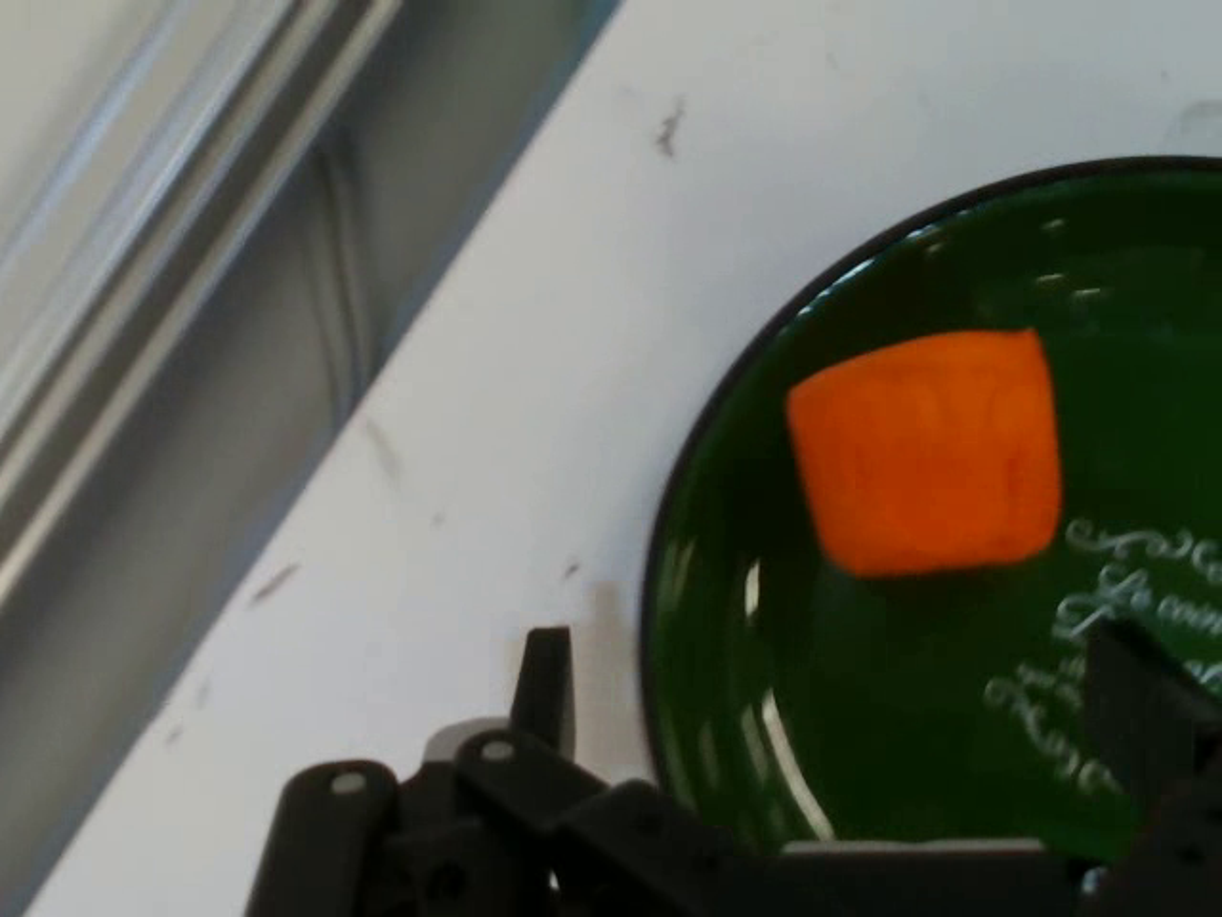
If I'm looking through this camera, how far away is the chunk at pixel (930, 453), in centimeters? 24.9
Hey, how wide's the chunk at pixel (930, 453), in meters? 0.059
